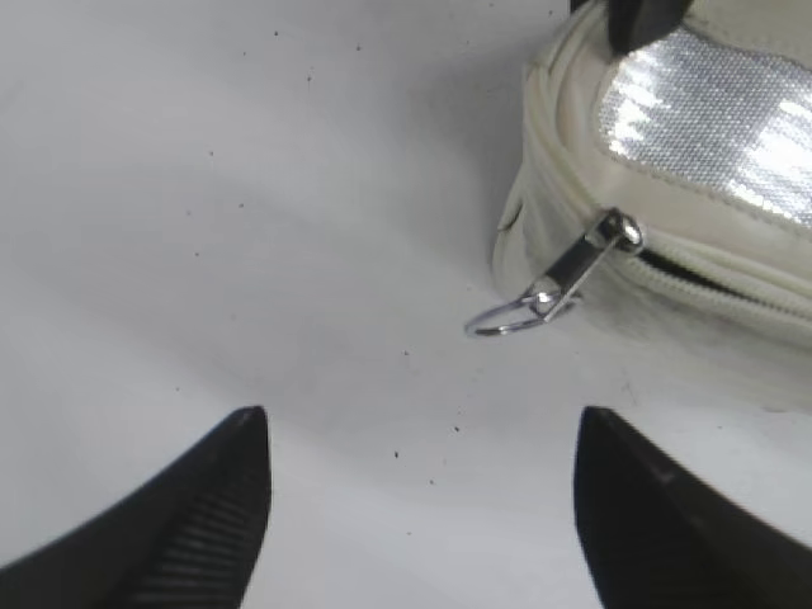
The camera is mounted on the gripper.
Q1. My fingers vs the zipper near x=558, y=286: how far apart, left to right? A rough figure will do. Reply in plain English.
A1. 3 cm to the right, roughly.

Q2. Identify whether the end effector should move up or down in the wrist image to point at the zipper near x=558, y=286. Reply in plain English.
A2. Move the hand up.

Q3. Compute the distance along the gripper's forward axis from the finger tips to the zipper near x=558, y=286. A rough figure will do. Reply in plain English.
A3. 4 cm in the pointing direction.

